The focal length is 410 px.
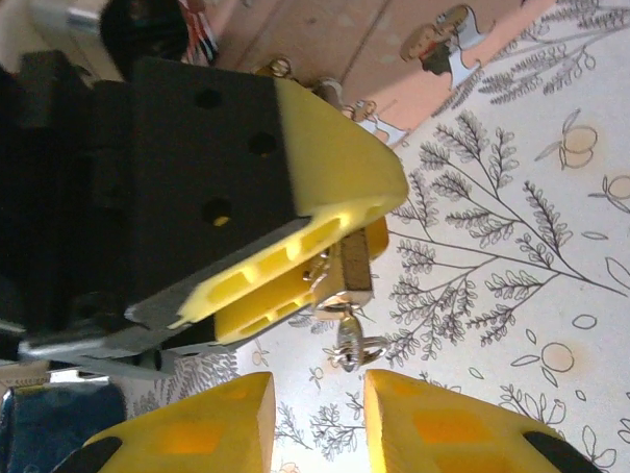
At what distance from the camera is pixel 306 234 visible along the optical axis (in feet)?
0.287

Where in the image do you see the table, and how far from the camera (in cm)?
[520,248], 13.9 cm

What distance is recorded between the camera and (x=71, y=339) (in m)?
0.078

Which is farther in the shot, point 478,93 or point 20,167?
point 478,93

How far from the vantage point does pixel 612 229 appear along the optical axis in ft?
0.394

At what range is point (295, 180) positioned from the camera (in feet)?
0.264

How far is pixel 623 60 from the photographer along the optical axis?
124mm

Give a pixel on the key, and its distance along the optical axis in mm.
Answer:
[356, 343], 106 mm

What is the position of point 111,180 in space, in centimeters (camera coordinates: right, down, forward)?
(-4.3, -1.2, 8.6)

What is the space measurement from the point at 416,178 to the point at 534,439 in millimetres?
127

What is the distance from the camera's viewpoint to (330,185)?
8.4 centimetres

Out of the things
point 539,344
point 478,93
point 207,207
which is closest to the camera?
point 207,207

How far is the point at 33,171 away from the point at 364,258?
7.5 cm

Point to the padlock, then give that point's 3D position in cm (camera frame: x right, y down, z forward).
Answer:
[351,272], at (0.9, 0.9, 9.9)

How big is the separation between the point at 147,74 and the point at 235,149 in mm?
30

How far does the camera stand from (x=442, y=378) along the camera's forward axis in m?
0.153

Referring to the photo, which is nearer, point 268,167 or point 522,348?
point 268,167

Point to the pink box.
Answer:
(322, 38)

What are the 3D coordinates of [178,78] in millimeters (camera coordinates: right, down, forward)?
(-31, -36, 91)

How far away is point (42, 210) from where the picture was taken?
82 mm

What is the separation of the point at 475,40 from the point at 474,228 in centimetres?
7.0
